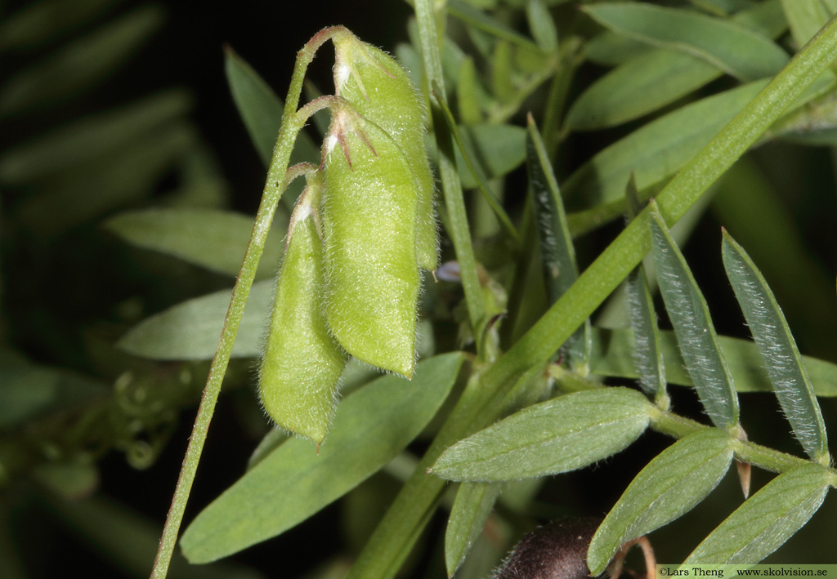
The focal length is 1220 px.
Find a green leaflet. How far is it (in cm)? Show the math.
Position in the image: (324, 470)
Opposite edges: (185, 555), (459, 365)
Apparent span = √((459 - 185)² + (555 - 365)²) = 333 px
Physical span ≈ 1.3 cm
Depth = focal length · physical span / apparent span = 1220 · 1.3 / 333 = 4.8 cm
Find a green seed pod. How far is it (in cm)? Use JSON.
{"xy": [302, 332], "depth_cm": 4.0}
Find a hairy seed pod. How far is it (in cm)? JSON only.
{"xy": [370, 243], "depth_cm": 3.8}
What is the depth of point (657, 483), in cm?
3.9
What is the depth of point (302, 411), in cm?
4.1
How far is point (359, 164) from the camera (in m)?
0.04
